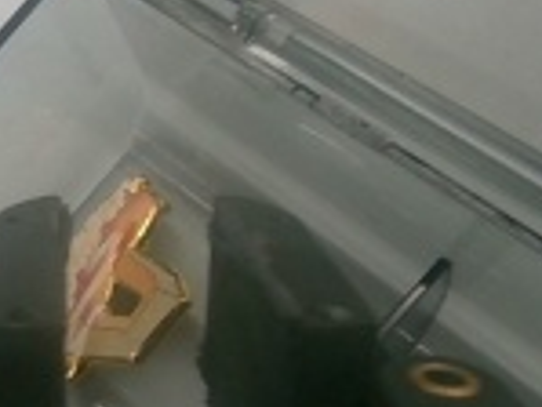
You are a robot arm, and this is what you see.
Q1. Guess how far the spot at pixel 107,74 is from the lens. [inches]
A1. 6.0 in

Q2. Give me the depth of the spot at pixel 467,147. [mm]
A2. 136 mm

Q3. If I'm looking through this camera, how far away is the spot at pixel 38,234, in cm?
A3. 9.4 cm

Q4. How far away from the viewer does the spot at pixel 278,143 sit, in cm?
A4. 14.0 cm

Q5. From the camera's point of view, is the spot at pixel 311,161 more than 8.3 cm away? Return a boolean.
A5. True

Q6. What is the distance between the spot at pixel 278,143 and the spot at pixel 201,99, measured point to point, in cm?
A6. 1.7 cm

